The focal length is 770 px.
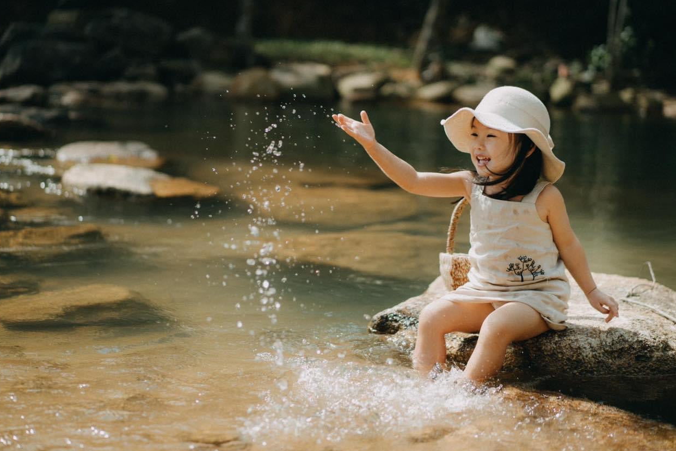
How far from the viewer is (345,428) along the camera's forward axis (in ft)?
8.66

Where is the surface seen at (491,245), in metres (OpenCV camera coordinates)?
(0.63, 0.08, 3.18)

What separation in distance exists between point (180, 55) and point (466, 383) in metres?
17.3

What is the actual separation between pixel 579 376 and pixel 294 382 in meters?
1.19

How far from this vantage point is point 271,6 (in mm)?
25326

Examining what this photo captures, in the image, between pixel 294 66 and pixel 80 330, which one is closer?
pixel 80 330

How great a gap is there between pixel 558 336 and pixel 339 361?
934mm

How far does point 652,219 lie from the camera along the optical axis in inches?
272

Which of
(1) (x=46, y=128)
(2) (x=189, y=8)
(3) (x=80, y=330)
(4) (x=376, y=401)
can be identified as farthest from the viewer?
(2) (x=189, y=8)

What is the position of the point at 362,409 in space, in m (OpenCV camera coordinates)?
(0.09, 0.67, 2.80)

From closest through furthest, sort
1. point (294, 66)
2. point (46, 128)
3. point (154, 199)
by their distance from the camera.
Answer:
point (154, 199)
point (46, 128)
point (294, 66)

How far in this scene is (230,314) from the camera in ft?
13.3

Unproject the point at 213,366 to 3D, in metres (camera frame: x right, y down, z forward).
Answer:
(-0.53, 0.60, 3.27)

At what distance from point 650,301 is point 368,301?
1.47m

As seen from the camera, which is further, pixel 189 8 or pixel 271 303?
pixel 189 8

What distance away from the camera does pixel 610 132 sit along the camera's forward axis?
43.7 feet

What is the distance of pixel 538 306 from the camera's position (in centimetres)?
308

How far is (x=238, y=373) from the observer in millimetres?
3187

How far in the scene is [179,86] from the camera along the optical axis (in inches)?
669

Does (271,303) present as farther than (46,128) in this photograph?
No

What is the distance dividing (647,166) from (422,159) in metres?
2.94

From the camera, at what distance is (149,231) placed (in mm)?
5725

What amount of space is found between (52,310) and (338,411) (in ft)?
6.05
